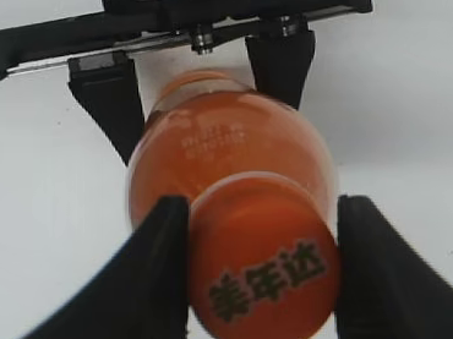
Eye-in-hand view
The side-to-side move that centers the gripper on the orange cap near (261,274) is 0.1 centimeters to the left.
